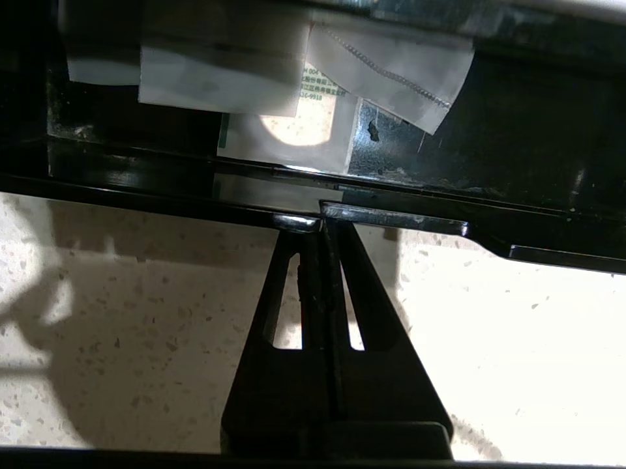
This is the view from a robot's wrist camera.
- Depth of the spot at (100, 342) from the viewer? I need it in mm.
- 156 mm
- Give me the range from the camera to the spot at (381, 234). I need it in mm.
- 157 mm
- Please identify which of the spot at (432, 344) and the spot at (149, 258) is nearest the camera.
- the spot at (149, 258)
